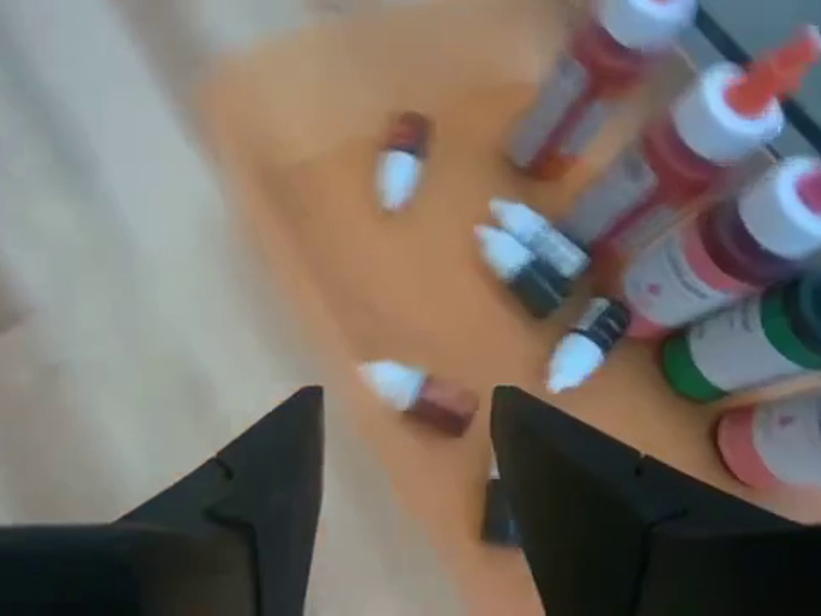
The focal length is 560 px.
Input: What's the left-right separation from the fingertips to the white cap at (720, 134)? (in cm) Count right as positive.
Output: 10.6
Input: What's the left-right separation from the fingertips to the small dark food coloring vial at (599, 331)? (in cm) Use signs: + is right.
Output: 9.0
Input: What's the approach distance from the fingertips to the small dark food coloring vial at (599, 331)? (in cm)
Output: 11.7
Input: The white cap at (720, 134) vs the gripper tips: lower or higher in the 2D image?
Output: higher
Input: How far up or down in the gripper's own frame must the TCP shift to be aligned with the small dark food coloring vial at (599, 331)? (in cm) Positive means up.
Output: -3.3
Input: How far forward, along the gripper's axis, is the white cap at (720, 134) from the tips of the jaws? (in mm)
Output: 90
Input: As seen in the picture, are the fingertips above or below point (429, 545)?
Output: above
